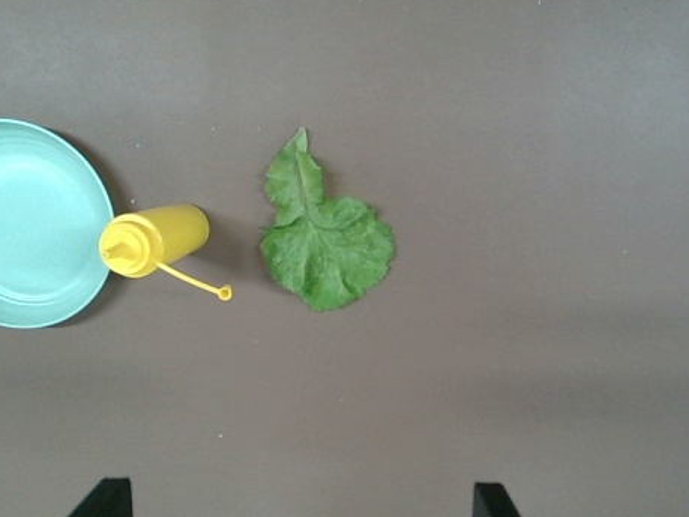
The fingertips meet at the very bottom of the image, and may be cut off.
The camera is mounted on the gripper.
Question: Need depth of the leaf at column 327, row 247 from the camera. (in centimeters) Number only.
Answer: 55.8

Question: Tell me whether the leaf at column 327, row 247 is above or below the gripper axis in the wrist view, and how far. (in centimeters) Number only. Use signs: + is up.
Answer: 4.8

